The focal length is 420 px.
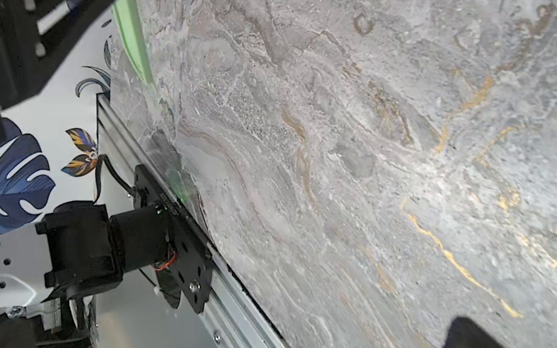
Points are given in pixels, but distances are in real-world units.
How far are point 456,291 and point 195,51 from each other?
29.5 cm

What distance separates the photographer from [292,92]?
30.3cm

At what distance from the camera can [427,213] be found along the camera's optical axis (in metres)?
0.238

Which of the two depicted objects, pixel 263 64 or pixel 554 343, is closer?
pixel 554 343

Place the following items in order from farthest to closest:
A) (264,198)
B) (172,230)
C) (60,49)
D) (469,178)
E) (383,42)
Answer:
(172,230)
(264,198)
(383,42)
(469,178)
(60,49)

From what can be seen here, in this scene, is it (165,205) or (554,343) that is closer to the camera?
(554,343)

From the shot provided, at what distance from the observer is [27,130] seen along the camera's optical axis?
63.7cm

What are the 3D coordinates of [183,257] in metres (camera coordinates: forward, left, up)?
(0.479, 0.108, -0.083)

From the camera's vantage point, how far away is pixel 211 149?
0.411 metres

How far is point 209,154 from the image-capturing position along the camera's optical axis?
0.416 meters

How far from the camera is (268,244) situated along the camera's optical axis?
36.1 centimetres

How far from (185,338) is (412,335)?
0.334m

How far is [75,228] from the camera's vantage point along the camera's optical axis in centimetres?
44.0

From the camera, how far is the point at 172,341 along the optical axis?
56.5 cm

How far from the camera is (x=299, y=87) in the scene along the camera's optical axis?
0.296m

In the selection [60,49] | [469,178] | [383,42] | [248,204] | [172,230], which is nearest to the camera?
[60,49]

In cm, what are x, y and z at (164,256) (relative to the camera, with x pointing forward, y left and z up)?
(49.6, 13.4, -8.6)

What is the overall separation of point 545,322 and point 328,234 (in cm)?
12.9

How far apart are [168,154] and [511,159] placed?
381mm

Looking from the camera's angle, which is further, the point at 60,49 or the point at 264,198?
the point at 264,198

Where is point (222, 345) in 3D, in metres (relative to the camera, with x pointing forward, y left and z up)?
(0.449, 0.059, -0.156)

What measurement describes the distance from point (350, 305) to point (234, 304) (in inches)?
6.10

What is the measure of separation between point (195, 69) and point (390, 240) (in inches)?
9.81
